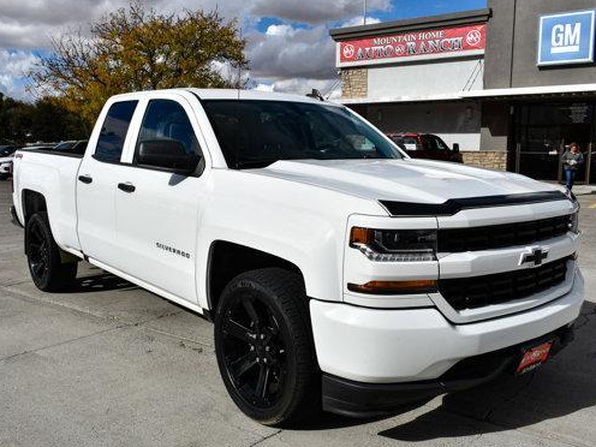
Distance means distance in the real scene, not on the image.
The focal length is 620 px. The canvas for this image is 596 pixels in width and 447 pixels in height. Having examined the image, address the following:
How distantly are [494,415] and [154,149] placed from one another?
8.24ft

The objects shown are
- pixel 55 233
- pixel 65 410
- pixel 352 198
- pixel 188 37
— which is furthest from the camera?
pixel 188 37

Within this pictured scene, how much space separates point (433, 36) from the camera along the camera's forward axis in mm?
24733

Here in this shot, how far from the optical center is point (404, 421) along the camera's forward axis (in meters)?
3.49

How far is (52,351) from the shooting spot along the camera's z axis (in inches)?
176

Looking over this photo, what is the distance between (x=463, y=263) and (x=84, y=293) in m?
4.34

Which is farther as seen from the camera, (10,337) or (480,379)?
(10,337)

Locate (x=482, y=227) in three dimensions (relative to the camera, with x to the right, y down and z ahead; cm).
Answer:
(86, 2, 292)

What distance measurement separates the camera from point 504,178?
12.0 ft

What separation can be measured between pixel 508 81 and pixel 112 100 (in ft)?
67.3

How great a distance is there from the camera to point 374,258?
274cm

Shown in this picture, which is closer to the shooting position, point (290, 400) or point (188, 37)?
point (290, 400)

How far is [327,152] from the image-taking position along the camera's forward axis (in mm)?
4278

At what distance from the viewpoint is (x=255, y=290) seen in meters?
3.19

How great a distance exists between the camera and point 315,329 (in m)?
2.91

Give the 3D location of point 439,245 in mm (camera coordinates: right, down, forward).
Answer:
(632, 100, 2804)

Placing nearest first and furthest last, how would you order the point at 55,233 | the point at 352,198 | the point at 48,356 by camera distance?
the point at 352,198 → the point at 48,356 → the point at 55,233

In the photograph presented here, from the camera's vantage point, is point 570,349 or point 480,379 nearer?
point 480,379

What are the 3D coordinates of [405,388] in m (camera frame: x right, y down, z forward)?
(0.48, 0.74, 2.81)

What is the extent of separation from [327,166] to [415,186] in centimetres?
68

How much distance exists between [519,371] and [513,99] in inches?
862

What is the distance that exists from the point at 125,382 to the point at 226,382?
2.59 ft

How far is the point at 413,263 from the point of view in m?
2.73
